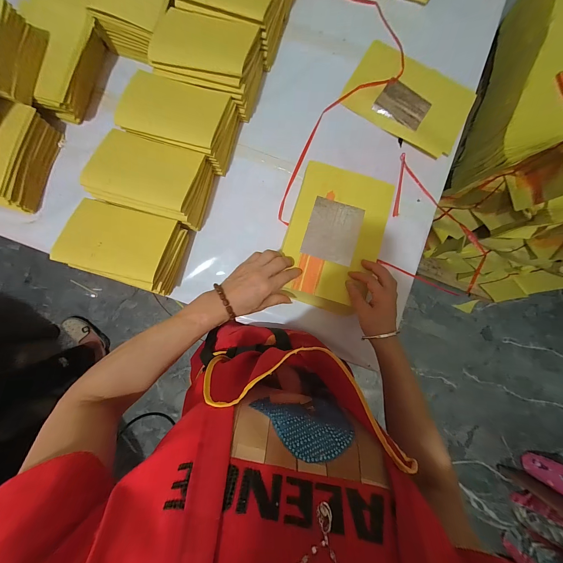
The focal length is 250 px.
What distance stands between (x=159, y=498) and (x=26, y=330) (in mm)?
1708

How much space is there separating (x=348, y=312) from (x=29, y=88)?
0.670 metres

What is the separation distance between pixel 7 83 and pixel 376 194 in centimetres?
62.0

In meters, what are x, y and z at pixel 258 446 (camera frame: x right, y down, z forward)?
(-0.018, 0.128, 0.194)

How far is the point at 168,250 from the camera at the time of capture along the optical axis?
16.05 inches

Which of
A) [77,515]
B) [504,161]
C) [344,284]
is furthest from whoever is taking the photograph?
[504,161]

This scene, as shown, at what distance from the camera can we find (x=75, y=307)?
1346mm

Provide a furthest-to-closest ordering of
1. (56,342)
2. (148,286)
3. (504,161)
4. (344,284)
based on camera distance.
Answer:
(56,342)
(504,161)
(344,284)
(148,286)

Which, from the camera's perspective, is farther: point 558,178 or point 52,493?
point 558,178

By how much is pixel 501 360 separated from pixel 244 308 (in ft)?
5.689

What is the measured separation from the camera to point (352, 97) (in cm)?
50.9

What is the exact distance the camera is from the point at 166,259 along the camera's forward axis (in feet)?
1.334

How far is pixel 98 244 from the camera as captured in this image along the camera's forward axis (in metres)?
0.392

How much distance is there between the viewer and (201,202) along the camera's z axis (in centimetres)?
45.8

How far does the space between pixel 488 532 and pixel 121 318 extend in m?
2.357

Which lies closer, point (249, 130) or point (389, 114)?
point (389, 114)

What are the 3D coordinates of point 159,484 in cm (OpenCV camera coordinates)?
(-8.6, 14.3, 17.4)

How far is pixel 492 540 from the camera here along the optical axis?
137.9 cm

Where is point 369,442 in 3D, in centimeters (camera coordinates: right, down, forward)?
(7.5, 13.7, 21.3)

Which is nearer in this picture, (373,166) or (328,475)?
(328,475)

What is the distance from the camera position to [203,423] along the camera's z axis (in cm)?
20.2

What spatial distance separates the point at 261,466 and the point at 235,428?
33mm

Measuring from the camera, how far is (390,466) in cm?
19.8
